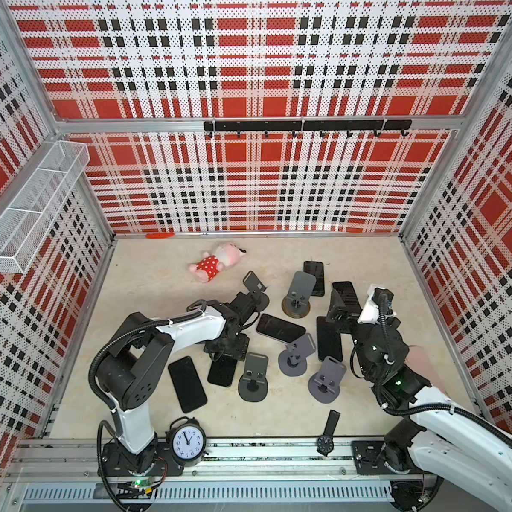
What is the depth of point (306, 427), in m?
0.793
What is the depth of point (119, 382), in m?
0.482
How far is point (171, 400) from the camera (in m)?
0.847
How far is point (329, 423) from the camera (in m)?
0.802
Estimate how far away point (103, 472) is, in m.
0.729
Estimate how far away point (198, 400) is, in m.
0.834
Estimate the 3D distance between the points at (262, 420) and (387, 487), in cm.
31.7
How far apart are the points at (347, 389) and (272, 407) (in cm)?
21.3
